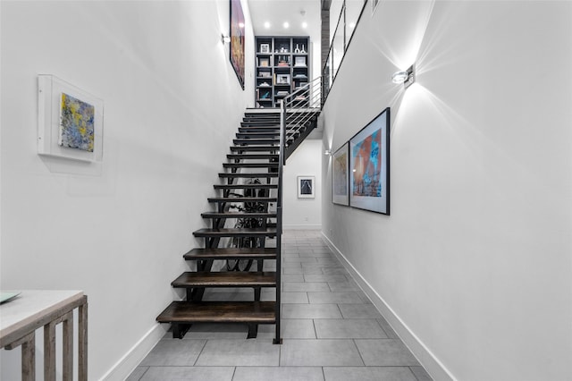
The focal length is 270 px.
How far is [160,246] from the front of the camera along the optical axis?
2.32 m

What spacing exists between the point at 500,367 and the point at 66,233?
2208 mm

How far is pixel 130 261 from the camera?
6.16 ft

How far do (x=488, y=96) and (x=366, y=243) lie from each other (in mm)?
2268

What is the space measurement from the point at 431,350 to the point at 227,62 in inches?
204

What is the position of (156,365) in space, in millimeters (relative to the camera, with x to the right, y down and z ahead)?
(-940, 1271, 1936)

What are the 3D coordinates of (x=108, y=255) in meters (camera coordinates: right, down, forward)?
(-1.10, 0.40, 1.65)

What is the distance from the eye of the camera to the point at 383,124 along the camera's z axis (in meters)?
2.62

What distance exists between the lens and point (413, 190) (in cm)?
207

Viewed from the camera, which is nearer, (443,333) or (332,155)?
(443,333)

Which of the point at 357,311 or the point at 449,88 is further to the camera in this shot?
the point at 357,311

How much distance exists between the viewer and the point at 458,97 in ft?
4.96

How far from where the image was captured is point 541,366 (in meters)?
1.05

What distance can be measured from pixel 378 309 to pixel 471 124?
83.9 inches

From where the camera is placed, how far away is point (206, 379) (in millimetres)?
1792

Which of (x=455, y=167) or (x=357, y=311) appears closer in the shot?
(x=455, y=167)

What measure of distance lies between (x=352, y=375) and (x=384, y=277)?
1.08 meters

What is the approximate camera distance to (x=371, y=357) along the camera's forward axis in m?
2.04

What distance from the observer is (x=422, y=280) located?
1.95 metres

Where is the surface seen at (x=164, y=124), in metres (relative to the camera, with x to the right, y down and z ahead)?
(-1.12, -0.61, 2.47)

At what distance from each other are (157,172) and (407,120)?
84.4 inches

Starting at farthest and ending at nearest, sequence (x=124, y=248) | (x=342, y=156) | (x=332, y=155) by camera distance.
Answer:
(x=332, y=155)
(x=342, y=156)
(x=124, y=248)

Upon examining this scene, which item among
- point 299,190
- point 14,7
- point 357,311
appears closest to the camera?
point 14,7
